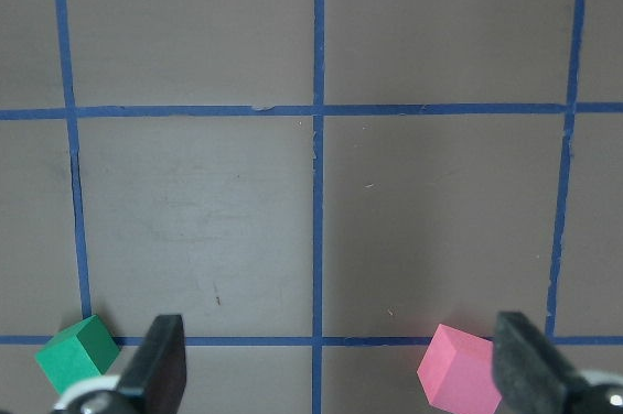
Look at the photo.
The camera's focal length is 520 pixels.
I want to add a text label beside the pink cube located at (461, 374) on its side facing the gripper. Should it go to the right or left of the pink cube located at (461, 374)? left
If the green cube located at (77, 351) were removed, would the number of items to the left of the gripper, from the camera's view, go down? yes
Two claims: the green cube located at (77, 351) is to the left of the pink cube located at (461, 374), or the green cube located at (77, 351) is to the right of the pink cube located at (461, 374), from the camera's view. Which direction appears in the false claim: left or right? right
